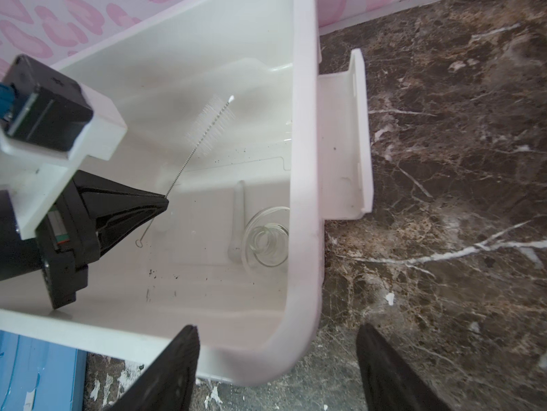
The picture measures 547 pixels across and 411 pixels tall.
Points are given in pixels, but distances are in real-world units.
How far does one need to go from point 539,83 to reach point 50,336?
45.4 centimetres

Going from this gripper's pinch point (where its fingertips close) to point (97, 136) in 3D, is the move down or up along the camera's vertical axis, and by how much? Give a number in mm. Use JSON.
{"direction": "up", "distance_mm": 87}

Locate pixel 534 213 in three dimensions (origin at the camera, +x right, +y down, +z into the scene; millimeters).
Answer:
(234, 7, 203)

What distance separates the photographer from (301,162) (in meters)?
0.11

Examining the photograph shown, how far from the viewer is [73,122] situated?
0.390ft

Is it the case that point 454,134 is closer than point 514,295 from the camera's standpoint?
No

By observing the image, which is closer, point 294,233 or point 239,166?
point 294,233

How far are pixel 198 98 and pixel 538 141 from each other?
343 millimetres

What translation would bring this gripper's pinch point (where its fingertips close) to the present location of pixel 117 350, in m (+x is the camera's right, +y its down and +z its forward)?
(-0.082, 0.020, 0.027)

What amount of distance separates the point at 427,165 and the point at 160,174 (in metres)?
0.38

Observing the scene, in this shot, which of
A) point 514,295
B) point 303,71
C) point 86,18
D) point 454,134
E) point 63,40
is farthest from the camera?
point 63,40

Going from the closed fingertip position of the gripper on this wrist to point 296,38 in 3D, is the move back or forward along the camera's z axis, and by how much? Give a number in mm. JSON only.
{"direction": "forward", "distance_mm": 35}

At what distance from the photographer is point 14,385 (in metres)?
0.39

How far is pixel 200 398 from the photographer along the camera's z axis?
27.6 centimetres

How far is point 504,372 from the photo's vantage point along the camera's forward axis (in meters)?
0.19

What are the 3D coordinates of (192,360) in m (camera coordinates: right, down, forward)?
(-0.031, 0.056, 0.088)

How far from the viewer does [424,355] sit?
8.16 inches

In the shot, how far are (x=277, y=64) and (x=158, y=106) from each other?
0.15 meters

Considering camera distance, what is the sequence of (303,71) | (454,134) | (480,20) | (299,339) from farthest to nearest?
1. (480,20)
2. (454,134)
3. (303,71)
4. (299,339)

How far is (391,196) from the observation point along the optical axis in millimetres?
251

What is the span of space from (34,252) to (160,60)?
0.583ft

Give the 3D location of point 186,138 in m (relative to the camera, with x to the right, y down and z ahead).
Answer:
(-0.125, -0.090, 0.330)

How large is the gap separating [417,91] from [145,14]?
1.403 ft

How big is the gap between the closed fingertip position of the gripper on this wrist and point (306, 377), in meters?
0.19

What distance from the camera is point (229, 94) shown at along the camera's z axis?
0.822 feet

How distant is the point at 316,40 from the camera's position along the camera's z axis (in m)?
0.13
